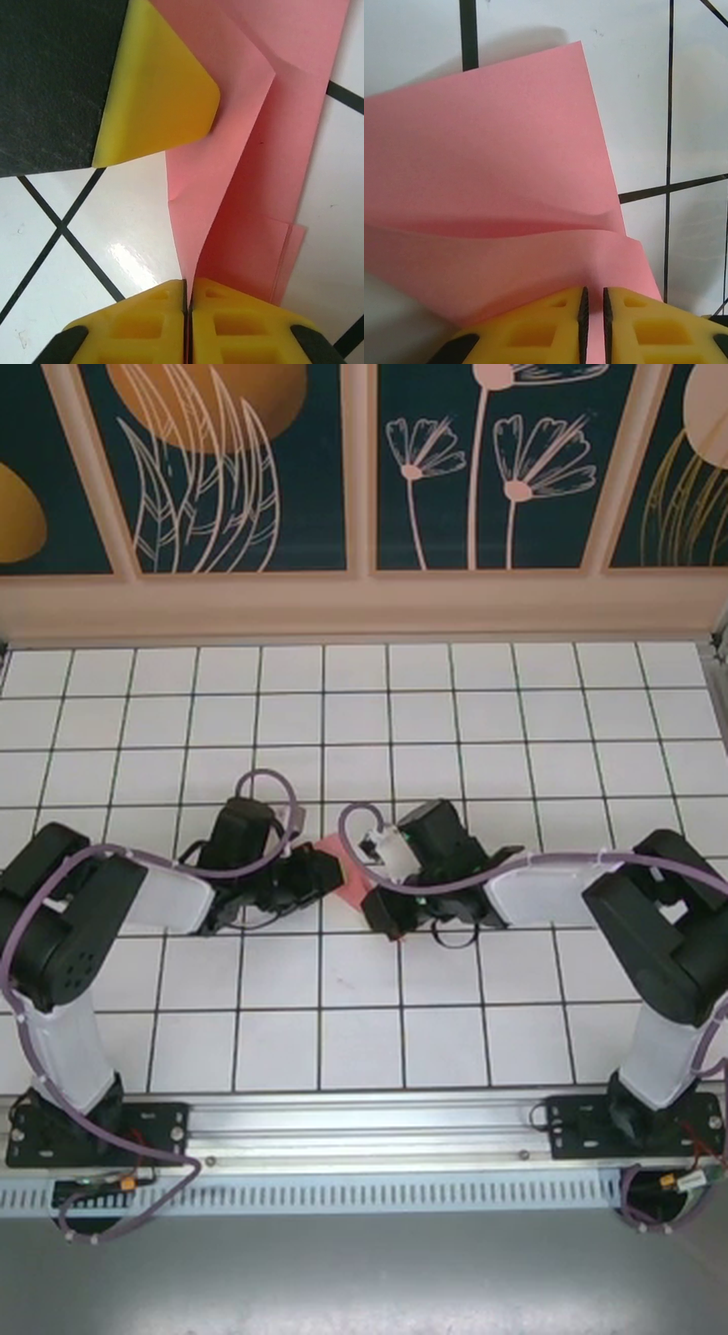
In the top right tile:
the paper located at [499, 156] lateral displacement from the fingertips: 2.4 centimeters left.
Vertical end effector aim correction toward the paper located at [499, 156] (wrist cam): Up.
